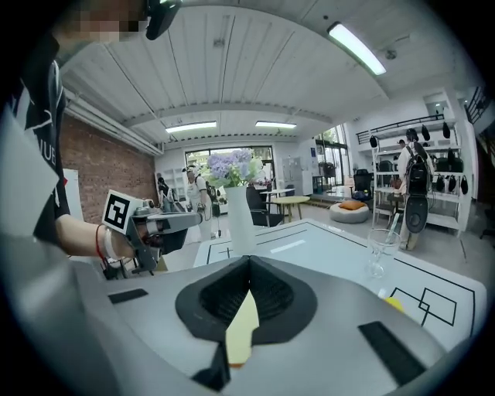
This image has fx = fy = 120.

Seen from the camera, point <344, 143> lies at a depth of 15.4 feet.
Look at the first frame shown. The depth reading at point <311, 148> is 15.2 feet.
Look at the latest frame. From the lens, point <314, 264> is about 0.9 feet away.
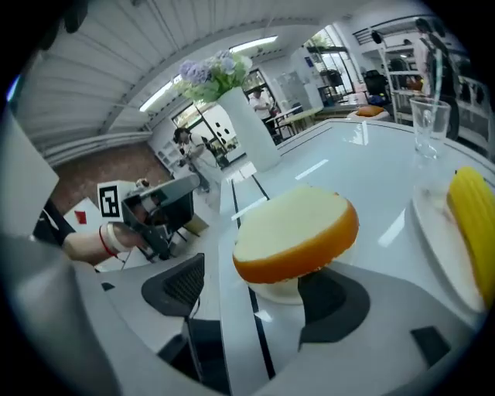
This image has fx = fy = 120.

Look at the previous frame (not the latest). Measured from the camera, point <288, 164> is 14.3 feet away.
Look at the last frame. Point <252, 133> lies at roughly 0.9 feet from the camera.
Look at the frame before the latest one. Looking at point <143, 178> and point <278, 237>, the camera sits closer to point <278, 237>.
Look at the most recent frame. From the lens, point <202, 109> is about 10.6 feet away.
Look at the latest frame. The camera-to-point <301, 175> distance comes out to 0.8 feet.
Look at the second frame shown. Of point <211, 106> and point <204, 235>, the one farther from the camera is point <211, 106>.
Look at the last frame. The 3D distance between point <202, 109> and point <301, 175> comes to 15.1 feet.
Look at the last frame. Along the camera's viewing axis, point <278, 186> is 0.8 feet out.
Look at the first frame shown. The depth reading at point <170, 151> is 11.8 feet.
